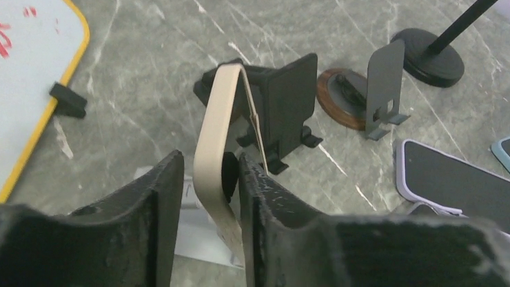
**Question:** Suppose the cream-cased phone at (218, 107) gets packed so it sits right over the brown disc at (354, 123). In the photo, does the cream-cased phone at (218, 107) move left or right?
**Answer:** right

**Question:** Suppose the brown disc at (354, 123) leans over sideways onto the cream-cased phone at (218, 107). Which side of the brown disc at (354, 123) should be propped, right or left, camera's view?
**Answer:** left

